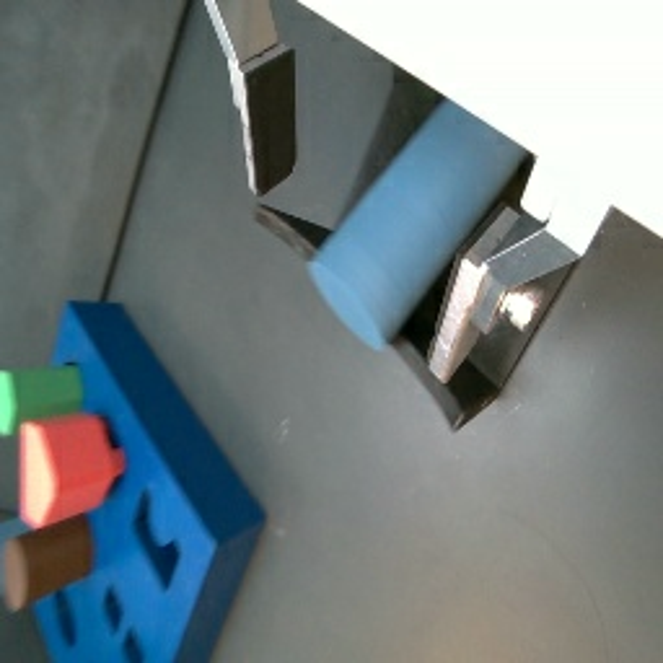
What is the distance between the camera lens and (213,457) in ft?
1.027

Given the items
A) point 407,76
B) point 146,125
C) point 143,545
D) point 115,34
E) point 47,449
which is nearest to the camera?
point 407,76

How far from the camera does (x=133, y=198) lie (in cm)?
38.3

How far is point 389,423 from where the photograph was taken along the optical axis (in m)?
0.243

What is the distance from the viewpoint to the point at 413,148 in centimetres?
17.9

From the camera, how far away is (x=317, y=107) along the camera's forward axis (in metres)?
0.270

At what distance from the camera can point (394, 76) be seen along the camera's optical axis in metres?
0.227

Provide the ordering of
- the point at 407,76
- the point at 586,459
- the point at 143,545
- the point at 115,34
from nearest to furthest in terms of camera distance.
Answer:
the point at 586,459 → the point at 407,76 → the point at 143,545 → the point at 115,34

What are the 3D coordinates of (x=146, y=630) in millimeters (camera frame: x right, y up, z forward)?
(-130, -163, 295)

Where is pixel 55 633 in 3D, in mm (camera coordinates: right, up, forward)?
(-249, -209, 374)

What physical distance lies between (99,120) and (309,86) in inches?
7.96

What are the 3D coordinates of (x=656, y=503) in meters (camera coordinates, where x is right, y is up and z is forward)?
(0.145, -0.055, 0.175)

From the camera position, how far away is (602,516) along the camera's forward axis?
0.609 feet

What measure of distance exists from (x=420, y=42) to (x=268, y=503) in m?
0.264

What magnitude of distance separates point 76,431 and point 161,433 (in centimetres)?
6.0

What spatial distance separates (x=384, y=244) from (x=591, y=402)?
116mm

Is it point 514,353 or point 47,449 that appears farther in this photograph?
point 47,449

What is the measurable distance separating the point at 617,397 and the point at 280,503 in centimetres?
20.8

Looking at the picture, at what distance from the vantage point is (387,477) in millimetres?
244

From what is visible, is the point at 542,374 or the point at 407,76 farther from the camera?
the point at 407,76

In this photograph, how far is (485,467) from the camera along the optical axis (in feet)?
0.701

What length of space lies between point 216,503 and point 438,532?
0.490 feet

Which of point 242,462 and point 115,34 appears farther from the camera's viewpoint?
point 115,34
